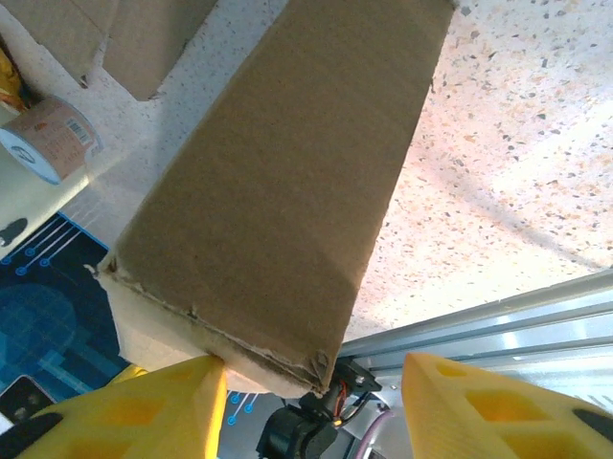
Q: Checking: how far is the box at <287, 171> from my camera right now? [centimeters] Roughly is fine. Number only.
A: 9
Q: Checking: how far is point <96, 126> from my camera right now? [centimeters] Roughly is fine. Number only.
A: 40
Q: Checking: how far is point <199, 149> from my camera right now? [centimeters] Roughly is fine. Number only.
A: 8
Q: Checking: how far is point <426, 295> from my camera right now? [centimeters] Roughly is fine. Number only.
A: 31
